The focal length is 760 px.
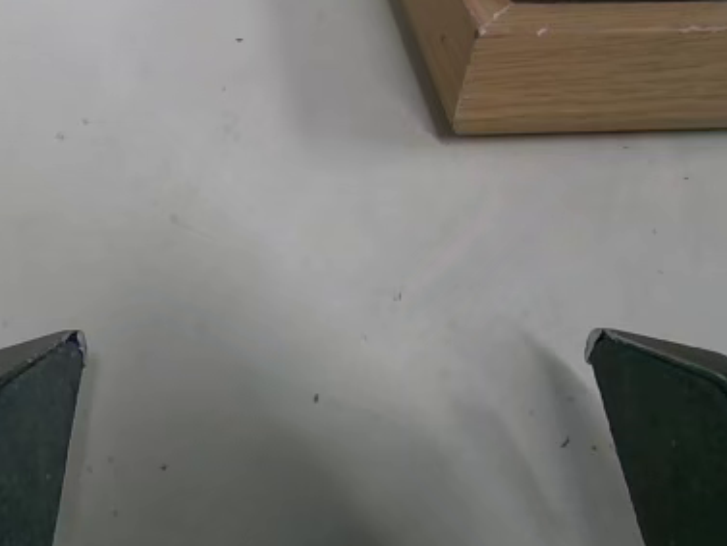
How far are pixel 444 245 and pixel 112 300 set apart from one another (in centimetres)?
5.8

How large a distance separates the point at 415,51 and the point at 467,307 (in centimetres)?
7.6

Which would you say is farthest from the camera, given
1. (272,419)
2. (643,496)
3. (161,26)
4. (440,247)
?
(161,26)

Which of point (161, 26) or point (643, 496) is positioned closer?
point (643, 496)

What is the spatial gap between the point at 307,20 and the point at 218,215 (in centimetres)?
7.0

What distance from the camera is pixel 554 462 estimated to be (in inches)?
4.32

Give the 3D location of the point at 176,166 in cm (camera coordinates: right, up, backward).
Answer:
(-3.6, 2.0, -14.5)

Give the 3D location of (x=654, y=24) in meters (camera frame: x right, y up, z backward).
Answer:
(0.051, 0.044, -0.142)

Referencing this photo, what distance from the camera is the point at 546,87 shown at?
148 millimetres

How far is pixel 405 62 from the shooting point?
17.5 centimetres

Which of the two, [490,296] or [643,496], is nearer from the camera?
[643,496]

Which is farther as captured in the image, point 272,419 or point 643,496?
point 272,419

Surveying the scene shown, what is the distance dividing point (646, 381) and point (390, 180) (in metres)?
0.069

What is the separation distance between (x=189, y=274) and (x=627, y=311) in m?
0.073

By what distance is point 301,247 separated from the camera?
0.133m

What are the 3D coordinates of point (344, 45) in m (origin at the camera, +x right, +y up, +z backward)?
(-0.005, 0.052, -0.178)

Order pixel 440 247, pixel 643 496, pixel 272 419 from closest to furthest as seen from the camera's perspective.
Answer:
pixel 643 496 < pixel 272 419 < pixel 440 247

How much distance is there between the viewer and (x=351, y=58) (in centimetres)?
17.5

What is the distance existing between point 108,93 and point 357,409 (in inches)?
3.63

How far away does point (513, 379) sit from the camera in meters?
0.119

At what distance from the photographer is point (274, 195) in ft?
0.465

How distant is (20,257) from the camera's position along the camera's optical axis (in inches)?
4.97

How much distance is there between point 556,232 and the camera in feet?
0.464
